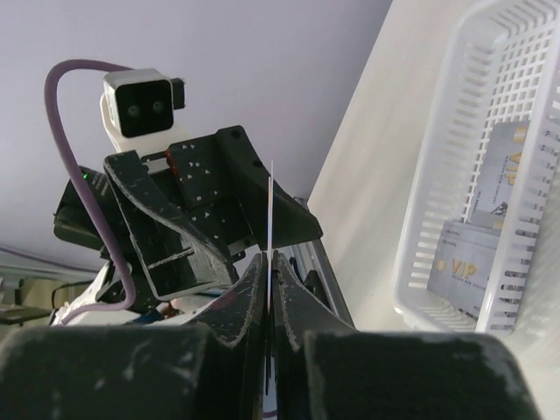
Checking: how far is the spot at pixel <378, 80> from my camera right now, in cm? 49.5 centimetres
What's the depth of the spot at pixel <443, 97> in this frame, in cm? 30.2 centimetres
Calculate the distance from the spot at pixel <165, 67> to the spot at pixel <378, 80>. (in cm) 34.7 centimetres
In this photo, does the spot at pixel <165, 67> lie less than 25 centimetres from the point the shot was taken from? no
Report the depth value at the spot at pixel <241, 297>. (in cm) 9.3 centimetres
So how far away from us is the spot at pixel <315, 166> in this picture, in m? 0.720 metres
